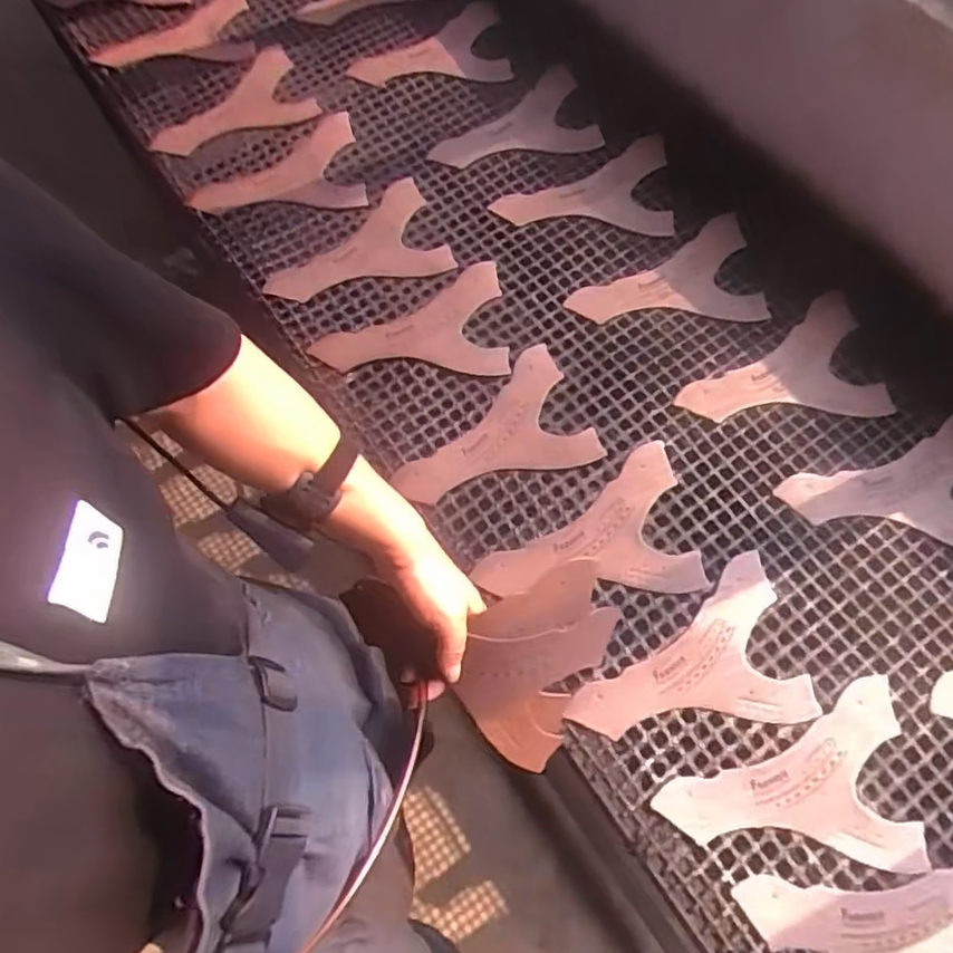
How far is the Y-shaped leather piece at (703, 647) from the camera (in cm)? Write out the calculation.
Edge pixels: (565, 717), (820, 706)
Physical size ≈ 23.7 cm
Apparent size = sqrt((820 - 565)^2 + (717 - 706)^2) = 255 px
Focal length ≈ 710 px
Distance from the camera = focal length * physical size / apparent size = 710 * 23.7 / 255 = 66.0 cm
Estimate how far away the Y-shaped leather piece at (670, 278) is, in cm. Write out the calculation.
Edge pixels: (565, 307), (746, 243)
Physical size ≈ 22.5 cm
Apparent size = sqrt((746 - 565)^2 + (307 - 243)^2) = 192 px
Distance from the camera = focal length * physical size / apparent size = 710 * 22.5 / 192 = 83.2 cm
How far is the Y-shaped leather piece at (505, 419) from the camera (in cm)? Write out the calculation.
Edge pixels: (391, 478), (563, 377)
Physical size ≈ 21.3 cm
Apparent size = sqrt((563 - 391)^2 + (478 - 377)^2) = 199 px
Distance from the camera = focal length * physical size / apparent size = 710 * 21.3 / 199 = 76.0 cm
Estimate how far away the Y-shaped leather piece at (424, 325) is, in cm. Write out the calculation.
Edge pixels: (335, 370), (507, 347)
Physical size ≈ 19.9 cm
Apparent size = sqrt((507 - 335)^2 + (370 - 347)^2) = 174 px
Distance from the camera = focal length * physical size / apparent size = 710 * 19.9 / 174 = 81.2 cm
